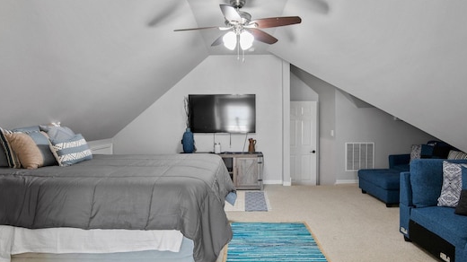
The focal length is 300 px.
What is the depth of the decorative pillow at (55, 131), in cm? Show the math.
Endpoints: (40, 130), (75, 133)
Physical span ≈ 37.3 cm
Apparent span = sqrt((75 - 40)^2 + (133 - 130)^2) = 35 px
Distance = focal length * physical span / apparent span = 300 * 37.3 / 35 = 319.7 cm
